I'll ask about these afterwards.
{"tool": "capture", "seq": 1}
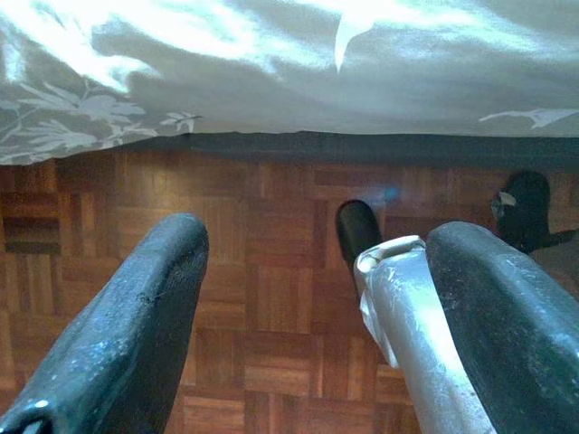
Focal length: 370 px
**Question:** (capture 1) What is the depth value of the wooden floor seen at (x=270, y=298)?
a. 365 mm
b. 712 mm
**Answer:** b

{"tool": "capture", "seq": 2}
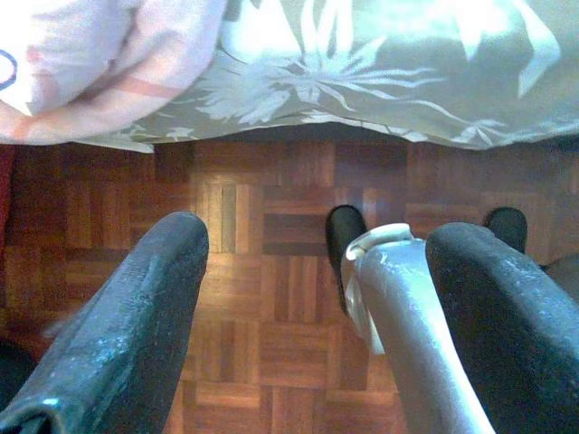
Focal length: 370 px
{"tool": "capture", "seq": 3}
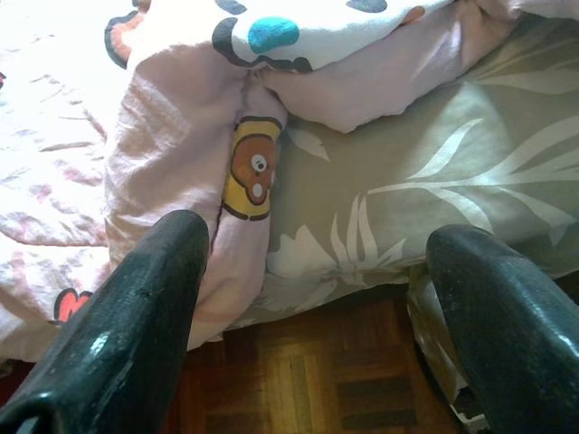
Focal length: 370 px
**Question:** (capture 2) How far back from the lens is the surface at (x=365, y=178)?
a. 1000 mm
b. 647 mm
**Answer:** b

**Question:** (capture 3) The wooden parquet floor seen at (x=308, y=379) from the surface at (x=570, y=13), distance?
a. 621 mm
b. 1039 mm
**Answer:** a

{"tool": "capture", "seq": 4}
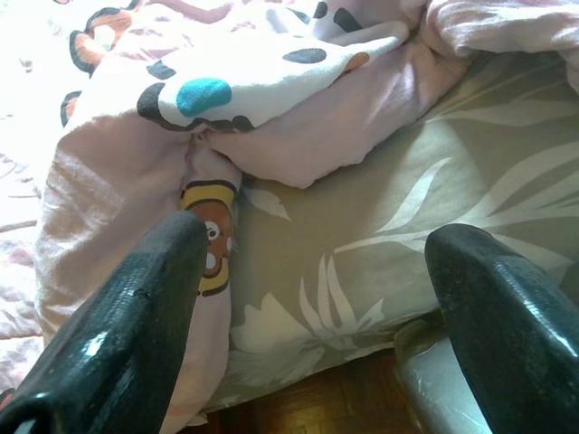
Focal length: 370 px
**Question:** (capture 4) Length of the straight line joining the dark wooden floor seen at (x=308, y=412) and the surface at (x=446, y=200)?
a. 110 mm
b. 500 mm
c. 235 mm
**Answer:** b

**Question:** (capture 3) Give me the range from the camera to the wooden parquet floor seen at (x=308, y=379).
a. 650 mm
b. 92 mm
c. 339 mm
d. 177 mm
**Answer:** a

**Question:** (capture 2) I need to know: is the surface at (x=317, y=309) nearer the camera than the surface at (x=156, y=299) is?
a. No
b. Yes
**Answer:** a

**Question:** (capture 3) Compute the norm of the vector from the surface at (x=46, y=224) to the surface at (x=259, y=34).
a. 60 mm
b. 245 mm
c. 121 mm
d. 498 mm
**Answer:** b

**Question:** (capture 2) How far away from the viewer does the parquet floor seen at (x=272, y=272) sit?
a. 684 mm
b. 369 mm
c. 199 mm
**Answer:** a

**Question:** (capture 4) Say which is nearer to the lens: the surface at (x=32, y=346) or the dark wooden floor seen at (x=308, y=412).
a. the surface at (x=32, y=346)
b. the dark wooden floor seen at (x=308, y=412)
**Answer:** a

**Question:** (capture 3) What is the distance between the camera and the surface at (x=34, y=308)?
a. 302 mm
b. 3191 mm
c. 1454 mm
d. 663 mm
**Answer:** a

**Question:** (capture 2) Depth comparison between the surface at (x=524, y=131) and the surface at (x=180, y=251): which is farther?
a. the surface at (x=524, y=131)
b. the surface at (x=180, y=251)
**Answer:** a

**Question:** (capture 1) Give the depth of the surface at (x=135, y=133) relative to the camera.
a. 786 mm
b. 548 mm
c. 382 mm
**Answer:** c

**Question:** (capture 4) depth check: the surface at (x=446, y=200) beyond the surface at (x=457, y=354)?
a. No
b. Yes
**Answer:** b

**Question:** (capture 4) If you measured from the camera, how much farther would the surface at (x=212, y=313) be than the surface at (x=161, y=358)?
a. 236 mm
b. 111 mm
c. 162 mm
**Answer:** c

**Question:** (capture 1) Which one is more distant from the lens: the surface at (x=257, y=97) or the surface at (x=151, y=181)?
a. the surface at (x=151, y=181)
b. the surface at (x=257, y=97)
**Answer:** a

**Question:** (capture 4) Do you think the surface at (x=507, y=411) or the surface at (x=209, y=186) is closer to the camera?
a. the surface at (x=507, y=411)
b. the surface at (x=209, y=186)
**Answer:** a

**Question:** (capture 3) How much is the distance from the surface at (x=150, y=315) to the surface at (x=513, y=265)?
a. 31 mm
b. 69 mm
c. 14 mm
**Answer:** b

